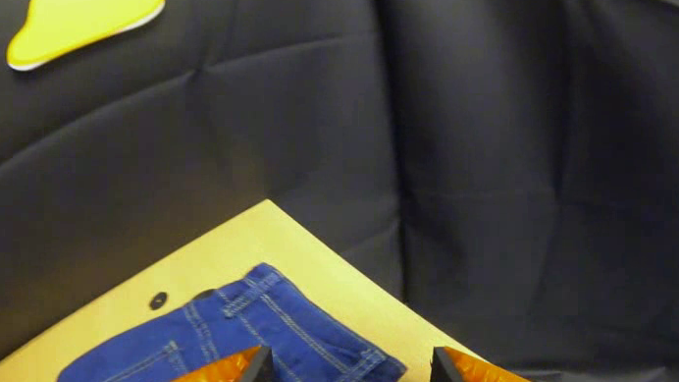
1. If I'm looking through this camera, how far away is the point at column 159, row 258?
Roughly 31.3 cm.
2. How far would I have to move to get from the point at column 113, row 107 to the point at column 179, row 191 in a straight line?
12.1 cm
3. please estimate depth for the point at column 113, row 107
The point at column 113, row 107 sits about 21.6 cm away.
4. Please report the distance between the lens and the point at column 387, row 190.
That's 49.0 cm.
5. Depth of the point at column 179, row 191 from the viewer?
Roughly 29.5 cm.
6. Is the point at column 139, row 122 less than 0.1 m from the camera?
no
